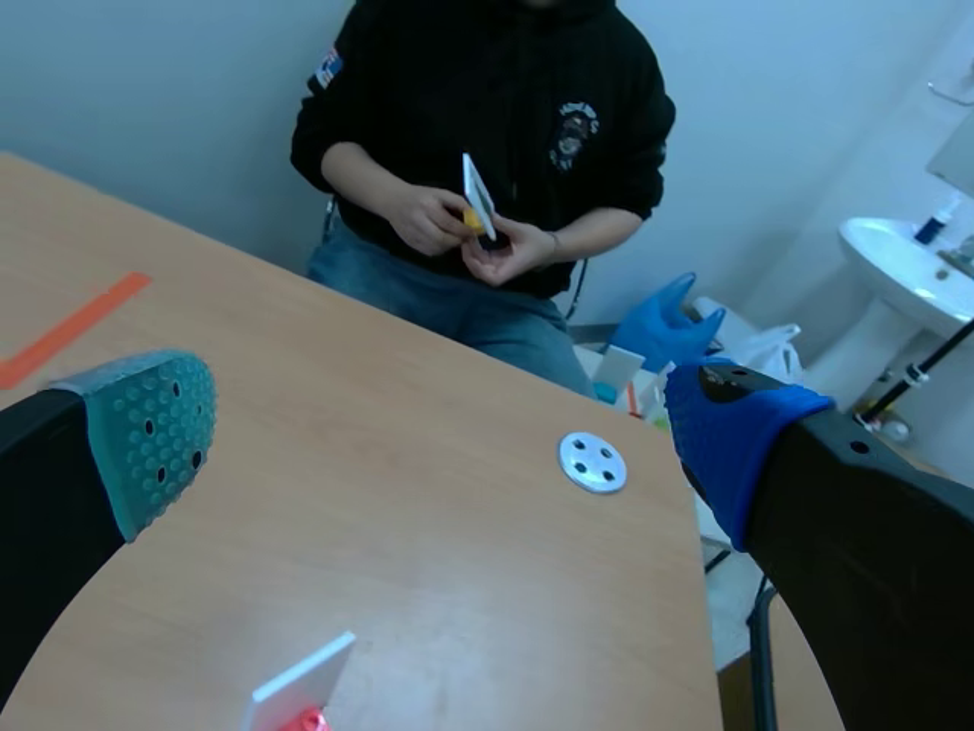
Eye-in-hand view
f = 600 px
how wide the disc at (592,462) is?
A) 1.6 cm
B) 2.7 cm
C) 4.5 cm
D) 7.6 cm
D
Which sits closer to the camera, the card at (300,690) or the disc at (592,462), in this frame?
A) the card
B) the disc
A
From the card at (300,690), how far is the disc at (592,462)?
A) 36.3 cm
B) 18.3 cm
A
